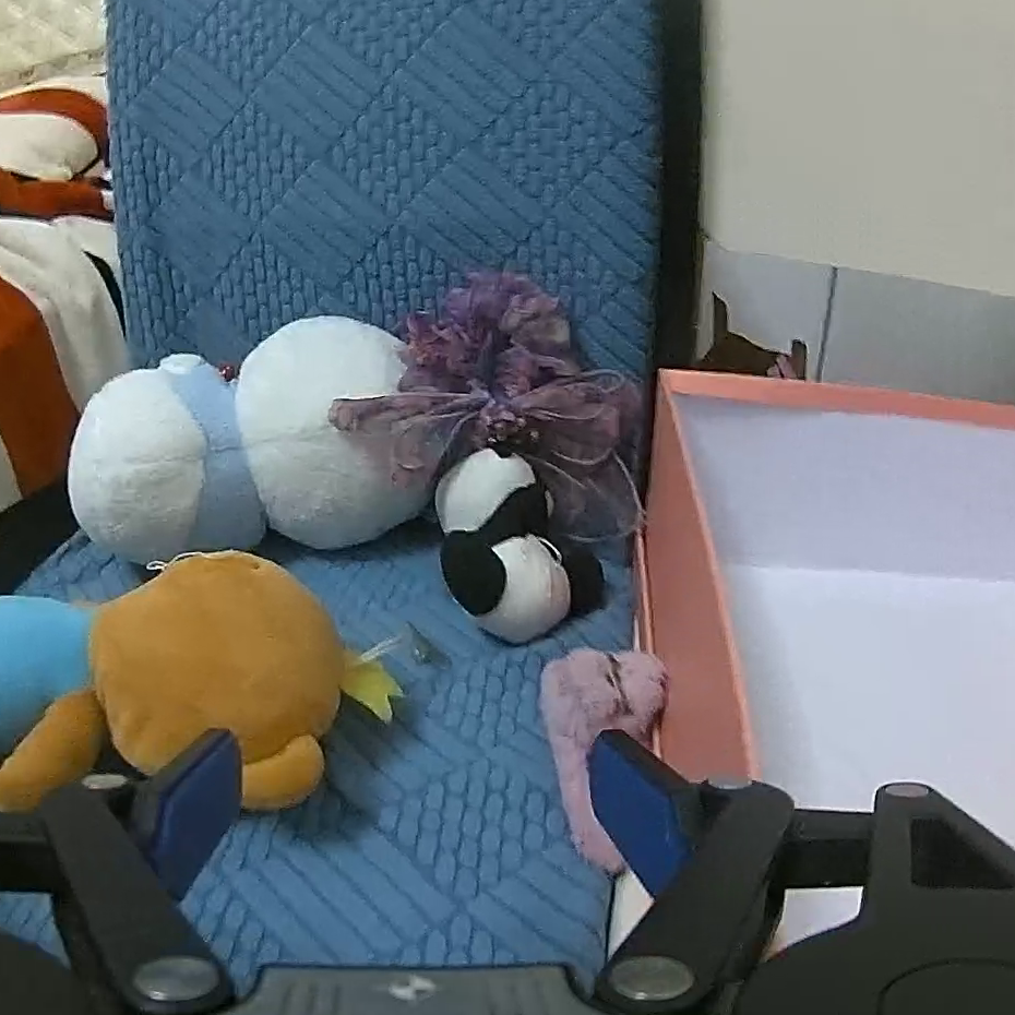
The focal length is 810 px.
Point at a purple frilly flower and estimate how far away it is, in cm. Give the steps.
Location: (490, 377)
Edge pixels: (404, 327), (635, 525)
Apparent size = sqrt((635 - 404)^2 + (525 - 327)^2) = 304 px
True size: about 16.8 cm
Depth = focal length * true size / apparent size = 810 * 16.8 / 304 = 44.8 cm
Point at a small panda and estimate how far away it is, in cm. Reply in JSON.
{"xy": [521, 578], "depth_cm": 37.7}
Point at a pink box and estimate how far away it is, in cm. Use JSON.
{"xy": [981, 602], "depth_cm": 40.1}
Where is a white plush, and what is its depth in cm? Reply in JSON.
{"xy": [181, 460], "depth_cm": 41.2}
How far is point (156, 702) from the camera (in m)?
0.284
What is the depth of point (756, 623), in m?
0.405
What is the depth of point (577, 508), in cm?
43.3
